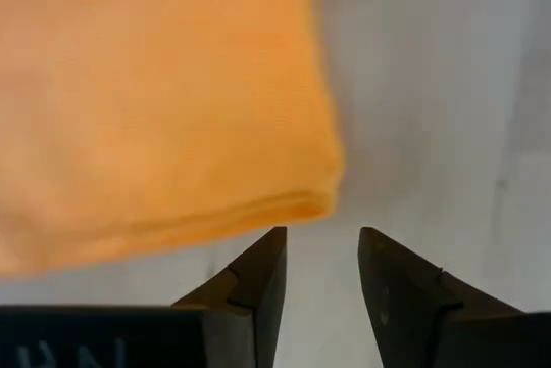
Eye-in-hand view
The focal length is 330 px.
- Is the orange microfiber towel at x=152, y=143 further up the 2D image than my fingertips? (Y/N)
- Y
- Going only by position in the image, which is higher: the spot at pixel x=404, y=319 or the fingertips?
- the fingertips
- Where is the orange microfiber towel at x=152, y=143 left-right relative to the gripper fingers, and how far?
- left 8 cm
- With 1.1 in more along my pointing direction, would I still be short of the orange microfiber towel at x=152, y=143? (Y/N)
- Y
